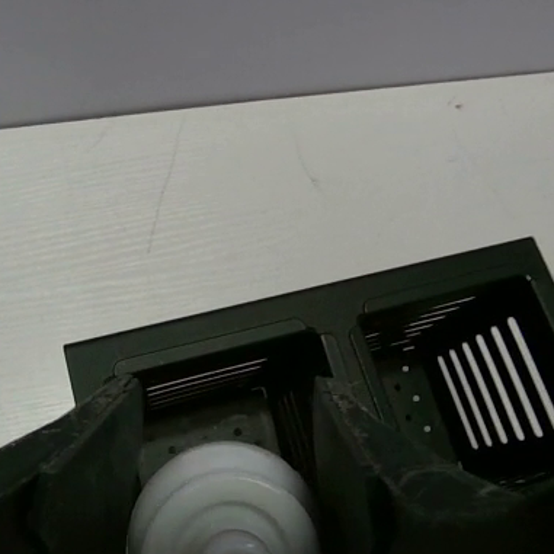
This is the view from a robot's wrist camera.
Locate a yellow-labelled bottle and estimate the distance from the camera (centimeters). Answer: No yellow-labelled bottle in this image
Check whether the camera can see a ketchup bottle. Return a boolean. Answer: False
